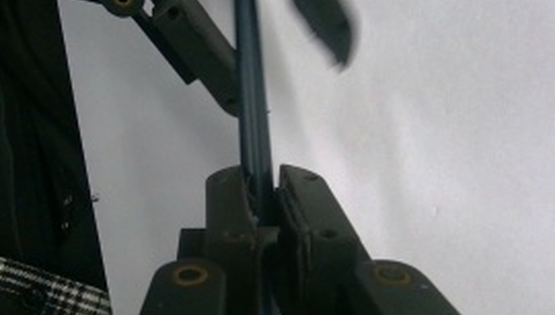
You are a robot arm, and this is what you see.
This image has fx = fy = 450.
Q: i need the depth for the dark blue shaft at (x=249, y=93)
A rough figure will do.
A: 4 inches
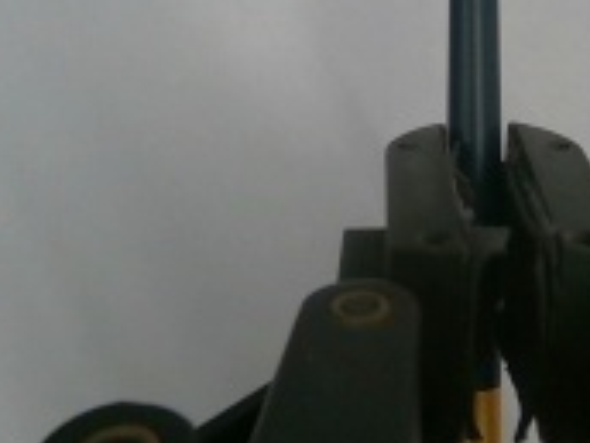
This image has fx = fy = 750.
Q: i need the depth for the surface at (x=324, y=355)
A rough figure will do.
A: 3 inches
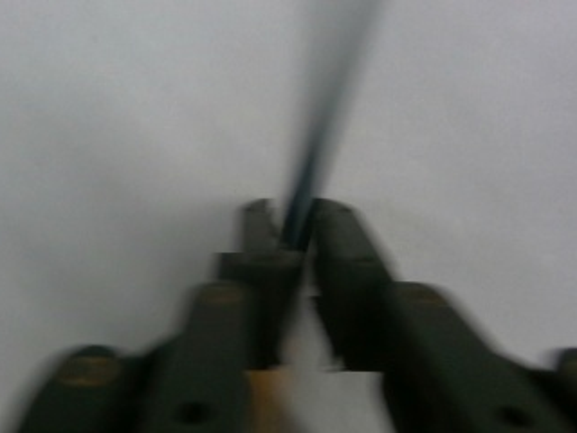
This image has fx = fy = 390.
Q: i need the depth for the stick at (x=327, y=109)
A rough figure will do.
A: 4 inches
